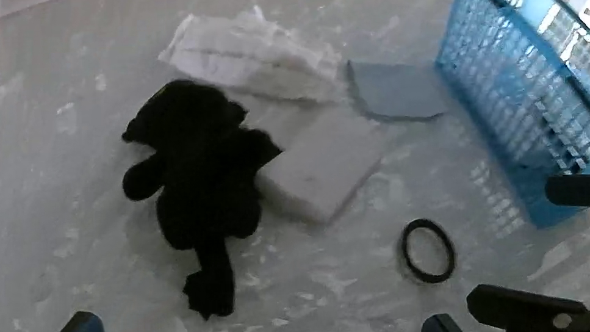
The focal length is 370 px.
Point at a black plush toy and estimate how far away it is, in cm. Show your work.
Location: (202, 174)
Edges: (124, 176), (260, 218)
Apparent span = √((260 - 124)² + (218 - 176)²) = 142 px
True span ≈ 9.0 cm
Depth = focal length × true span / apparent span = 370 × 9.0 / 142 = 23.5 cm
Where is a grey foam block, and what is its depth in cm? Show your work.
Location: (330, 168)
Edges: (293, 140), (355, 193)
Apparent span = √((355 - 293)² + (193 - 140)²) = 82 px
True span ≈ 5.8 cm
Depth = focal length × true span / apparent span = 370 × 5.8 / 82 = 26.2 cm
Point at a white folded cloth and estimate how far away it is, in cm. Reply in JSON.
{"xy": [254, 55], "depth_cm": 31.4}
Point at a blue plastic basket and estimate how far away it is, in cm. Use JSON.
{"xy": [553, 89], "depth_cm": 20.6}
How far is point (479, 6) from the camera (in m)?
0.25
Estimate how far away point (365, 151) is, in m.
0.27
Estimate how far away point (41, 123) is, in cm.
28.6
